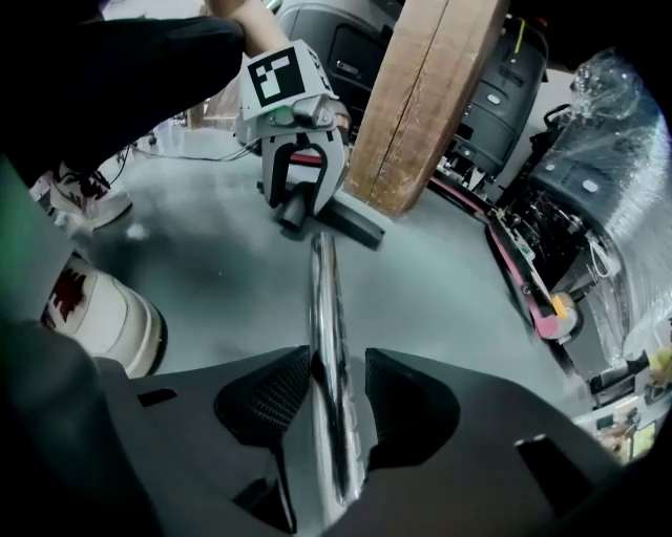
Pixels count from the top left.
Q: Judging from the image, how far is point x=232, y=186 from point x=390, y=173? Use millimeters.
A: approx. 332 mm
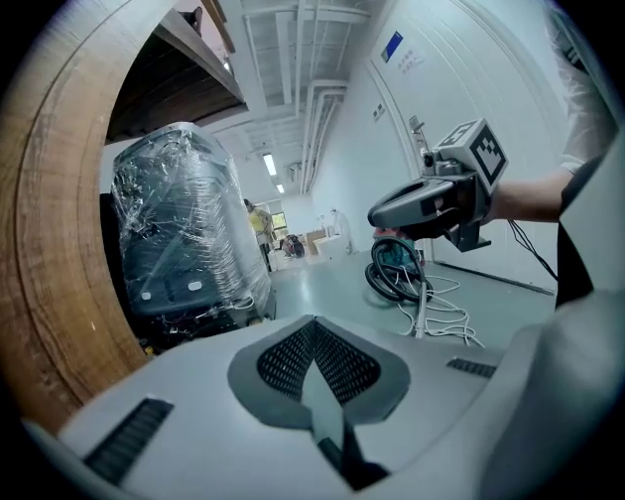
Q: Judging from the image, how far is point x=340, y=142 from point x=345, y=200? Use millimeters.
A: approx. 1108 mm
